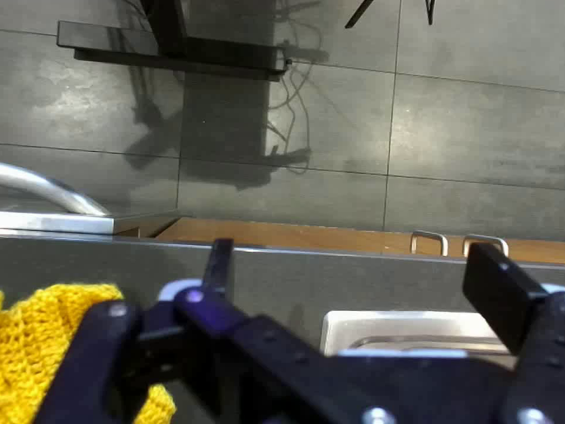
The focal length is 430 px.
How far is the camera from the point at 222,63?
116.9 cm

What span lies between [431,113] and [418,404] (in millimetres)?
1337

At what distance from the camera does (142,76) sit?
47.35 inches

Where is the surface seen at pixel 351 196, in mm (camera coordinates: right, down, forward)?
(204, -46, 1284)

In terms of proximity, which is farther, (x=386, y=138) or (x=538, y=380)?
(x=386, y=138)

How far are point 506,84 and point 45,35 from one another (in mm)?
1346

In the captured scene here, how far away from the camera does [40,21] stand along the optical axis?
45.81 inches

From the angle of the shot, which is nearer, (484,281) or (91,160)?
(484,281)

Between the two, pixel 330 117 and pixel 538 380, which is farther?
pixel 330 117

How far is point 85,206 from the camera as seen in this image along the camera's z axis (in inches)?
17.12

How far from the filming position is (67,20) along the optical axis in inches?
45.94

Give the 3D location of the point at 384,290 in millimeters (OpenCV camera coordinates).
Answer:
(91, 70, 389)

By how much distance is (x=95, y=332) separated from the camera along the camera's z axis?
0.098 metres

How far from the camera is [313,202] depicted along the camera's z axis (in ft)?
4.171

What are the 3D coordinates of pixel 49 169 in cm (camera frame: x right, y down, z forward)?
(-64.0, -11.6, 117.5)

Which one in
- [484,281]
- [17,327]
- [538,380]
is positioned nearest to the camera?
[538,380]

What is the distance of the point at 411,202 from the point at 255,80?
586 millimetres

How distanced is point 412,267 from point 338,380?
333 millimetres

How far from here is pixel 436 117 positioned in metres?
1.311

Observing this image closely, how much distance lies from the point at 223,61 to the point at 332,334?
3.153 ft

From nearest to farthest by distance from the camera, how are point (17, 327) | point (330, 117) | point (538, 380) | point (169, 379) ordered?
point (538, 380), point (169, 379), point (17, 327), point (330, 117)

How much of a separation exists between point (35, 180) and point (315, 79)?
3.152 feet

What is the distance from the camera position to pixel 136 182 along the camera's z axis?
3.959 feet
